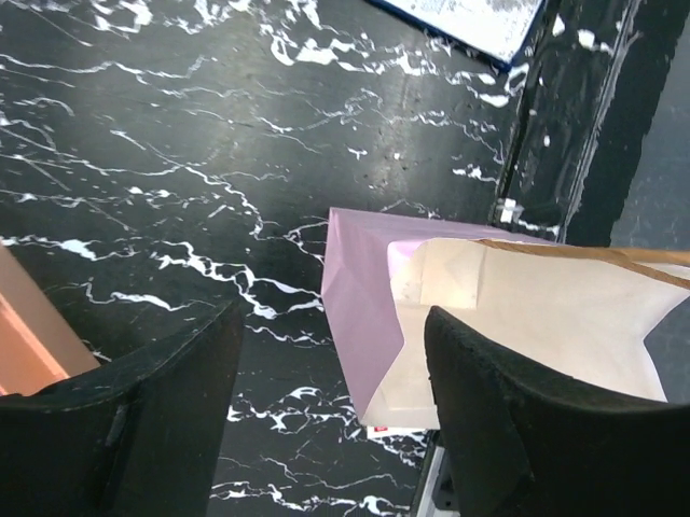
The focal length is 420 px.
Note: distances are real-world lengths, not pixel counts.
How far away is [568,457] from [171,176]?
0.345m

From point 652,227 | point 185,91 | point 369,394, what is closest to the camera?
point 369,394

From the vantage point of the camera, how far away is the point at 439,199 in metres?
0.375

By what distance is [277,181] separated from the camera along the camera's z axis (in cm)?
35.5

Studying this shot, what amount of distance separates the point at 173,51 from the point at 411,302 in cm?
28.2

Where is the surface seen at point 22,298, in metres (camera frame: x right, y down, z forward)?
(-0.245, 0.029, 0.326)

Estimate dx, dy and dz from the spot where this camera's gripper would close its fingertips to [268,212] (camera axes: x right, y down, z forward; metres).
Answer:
(-0.056, -0.060, 0.210)

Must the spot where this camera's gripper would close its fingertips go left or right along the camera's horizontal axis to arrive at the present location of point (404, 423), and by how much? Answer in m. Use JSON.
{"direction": "right", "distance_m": 0.031}

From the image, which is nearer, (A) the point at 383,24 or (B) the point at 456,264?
(A) the point at 383,24

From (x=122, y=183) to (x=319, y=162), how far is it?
161 millimetres

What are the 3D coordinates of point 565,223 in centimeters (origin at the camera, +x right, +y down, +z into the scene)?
(21.5, -3.6, 39.5)

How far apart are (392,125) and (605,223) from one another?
0.227 m

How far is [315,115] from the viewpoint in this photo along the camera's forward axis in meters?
0.347

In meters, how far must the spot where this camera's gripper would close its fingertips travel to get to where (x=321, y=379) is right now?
0.267

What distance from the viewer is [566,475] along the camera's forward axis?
59 mm

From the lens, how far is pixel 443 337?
0.396 feet

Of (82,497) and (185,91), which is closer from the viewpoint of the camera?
(82,497)

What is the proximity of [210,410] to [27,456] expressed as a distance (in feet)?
0.207

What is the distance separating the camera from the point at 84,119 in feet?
1.069

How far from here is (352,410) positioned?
41.1 centimetres

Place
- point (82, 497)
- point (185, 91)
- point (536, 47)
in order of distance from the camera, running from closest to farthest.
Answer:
point (82, 497)
point (185, 91)
point (536, 47)

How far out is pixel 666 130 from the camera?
38.7cm

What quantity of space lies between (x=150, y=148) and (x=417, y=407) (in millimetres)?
284

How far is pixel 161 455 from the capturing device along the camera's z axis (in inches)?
3.21

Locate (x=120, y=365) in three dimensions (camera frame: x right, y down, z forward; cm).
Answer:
(-4.6, 2.2, 8.9)

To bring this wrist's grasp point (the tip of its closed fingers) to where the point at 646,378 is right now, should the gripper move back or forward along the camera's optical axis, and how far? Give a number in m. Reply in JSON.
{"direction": "forward", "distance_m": 0.046}
